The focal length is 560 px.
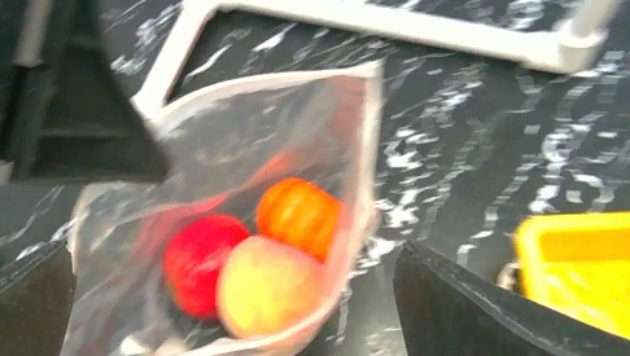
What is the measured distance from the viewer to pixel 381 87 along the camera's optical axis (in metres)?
0.56

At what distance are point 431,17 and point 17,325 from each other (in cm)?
51.5

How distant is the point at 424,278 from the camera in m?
0.13

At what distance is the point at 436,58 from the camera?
1.852ft

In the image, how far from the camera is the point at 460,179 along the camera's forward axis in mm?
505

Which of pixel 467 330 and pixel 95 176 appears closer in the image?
pixel 467 330

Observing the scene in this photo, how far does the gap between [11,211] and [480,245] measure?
43.9 centimetres

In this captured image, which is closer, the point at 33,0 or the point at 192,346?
the point at 33,0

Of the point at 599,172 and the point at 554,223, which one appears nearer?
the point at 554,223

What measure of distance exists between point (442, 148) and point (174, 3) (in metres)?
0.34

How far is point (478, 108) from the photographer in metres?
0.54

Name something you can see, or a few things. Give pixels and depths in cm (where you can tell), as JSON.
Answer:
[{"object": "bag", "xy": [104, 251]}, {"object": "peach", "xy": [268, 286], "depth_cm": 35.3}]

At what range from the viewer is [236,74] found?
577 millimetres

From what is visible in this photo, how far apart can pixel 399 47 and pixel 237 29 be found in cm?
17.2

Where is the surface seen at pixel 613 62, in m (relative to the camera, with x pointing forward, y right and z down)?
(0.547, 0.268, -0.105)

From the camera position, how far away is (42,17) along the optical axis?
0.601 feet

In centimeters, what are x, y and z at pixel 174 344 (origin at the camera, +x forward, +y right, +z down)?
(43.1, -11.1, 13.2)

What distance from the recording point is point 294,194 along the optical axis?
0.42 m
